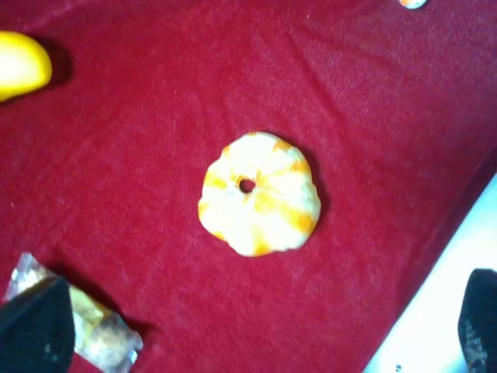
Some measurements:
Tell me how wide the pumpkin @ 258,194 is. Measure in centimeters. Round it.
~11 cm
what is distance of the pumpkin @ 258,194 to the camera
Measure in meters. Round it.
~0.41 m
